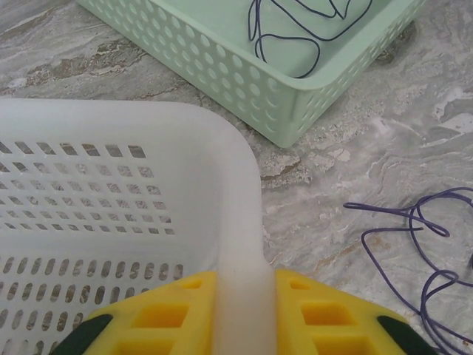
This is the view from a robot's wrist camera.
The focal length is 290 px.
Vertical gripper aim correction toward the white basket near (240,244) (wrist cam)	Up
